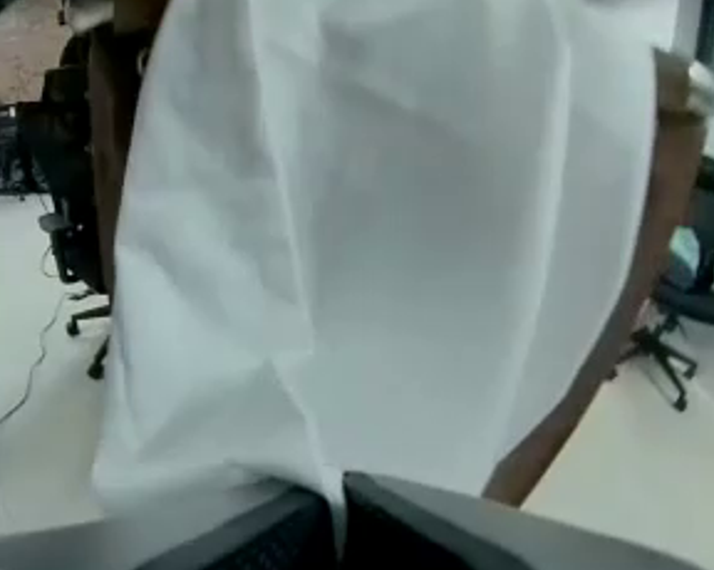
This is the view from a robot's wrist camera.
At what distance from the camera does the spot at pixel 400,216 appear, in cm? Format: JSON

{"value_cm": 14.6}

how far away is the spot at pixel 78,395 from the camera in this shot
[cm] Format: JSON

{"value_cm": 127.0}

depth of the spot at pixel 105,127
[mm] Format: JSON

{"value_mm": 170}

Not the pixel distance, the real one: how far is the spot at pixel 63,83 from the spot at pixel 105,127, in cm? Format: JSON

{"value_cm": 170.5}

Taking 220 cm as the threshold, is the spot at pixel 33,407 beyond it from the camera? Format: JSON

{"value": false}

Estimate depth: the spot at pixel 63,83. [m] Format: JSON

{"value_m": 1.222}

